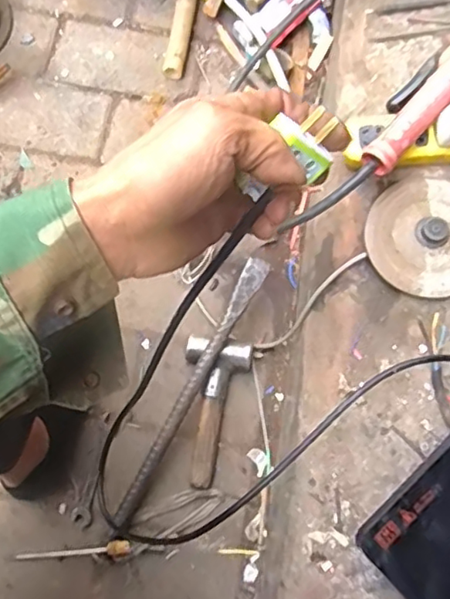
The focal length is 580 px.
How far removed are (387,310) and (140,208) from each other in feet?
1.65

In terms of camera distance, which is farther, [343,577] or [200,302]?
[200,302]

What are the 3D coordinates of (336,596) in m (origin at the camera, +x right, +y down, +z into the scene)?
(0.117, 0.312, 0.633)

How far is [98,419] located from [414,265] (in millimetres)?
465

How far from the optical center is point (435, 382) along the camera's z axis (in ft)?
2.21

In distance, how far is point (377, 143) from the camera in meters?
0.67

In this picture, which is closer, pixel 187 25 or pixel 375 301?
pixel 375 301

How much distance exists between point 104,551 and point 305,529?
27.3 cm

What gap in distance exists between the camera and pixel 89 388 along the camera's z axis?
1.233 ft

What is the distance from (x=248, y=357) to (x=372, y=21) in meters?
0.48

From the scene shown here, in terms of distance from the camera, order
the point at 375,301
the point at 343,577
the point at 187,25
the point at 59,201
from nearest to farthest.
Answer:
the point at 59,201
the point at 343,577
the point at 375,301
the point at 187,25

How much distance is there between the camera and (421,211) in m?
0.71

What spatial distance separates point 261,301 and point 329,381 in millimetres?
221

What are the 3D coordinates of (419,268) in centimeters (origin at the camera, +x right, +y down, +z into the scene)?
(22.4, -3.7, 69.2)

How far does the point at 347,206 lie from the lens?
0.75m

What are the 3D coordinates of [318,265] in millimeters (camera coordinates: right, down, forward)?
(119, -44, 761)

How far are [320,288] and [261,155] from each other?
0.48 m

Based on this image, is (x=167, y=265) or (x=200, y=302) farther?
(x=200, y=302)

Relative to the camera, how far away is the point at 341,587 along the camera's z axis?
25.01 inches

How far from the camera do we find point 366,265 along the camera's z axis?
727 millimetres

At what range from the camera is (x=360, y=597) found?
0.63 m

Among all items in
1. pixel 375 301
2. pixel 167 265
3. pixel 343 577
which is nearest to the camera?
pixel 167 265

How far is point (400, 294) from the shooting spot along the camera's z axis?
0.70 metres
